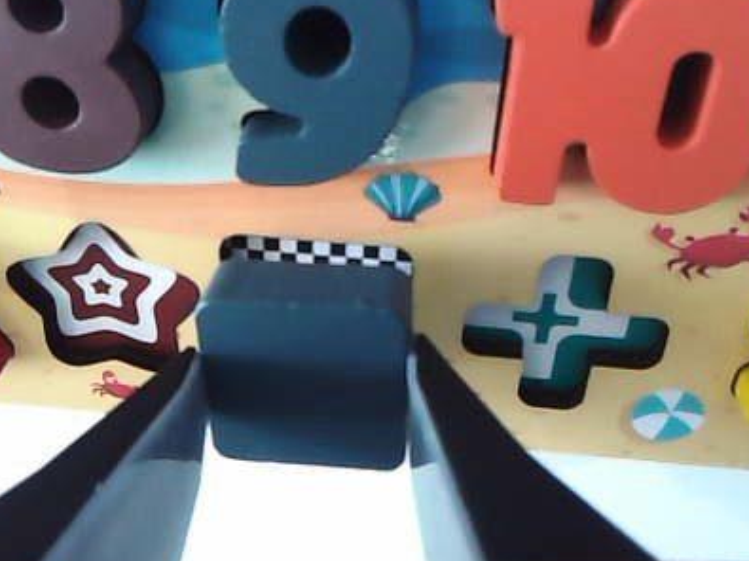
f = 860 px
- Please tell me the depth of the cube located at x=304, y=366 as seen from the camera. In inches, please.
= 5.1
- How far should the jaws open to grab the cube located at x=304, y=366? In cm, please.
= 3.2
